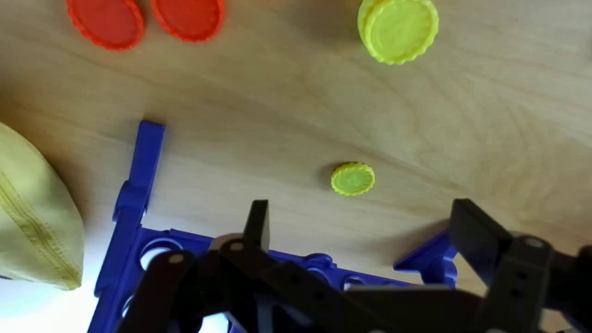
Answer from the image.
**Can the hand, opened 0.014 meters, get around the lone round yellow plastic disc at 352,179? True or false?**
false

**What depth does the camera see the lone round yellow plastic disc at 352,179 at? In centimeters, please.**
About 24.6 centimeters from the camera.

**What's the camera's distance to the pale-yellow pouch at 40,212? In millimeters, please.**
I'd estimate 235 millimeters.

